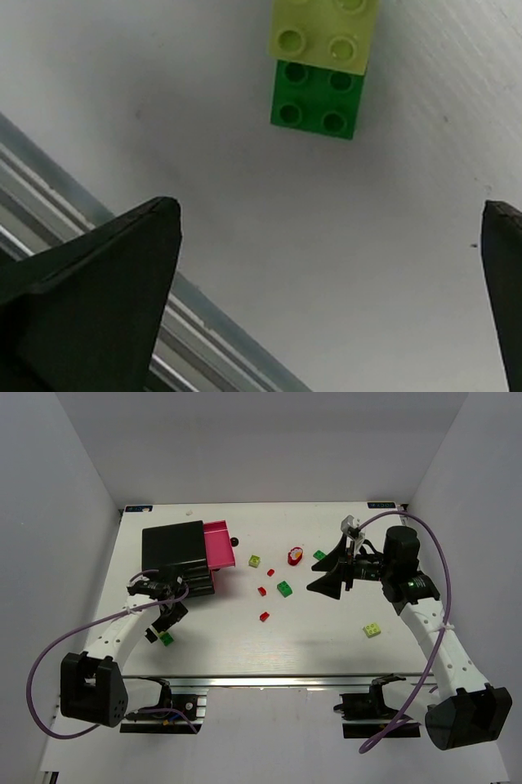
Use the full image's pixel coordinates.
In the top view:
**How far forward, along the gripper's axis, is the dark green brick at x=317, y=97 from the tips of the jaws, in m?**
0.060

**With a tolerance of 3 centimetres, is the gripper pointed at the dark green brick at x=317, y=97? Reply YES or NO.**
YES.

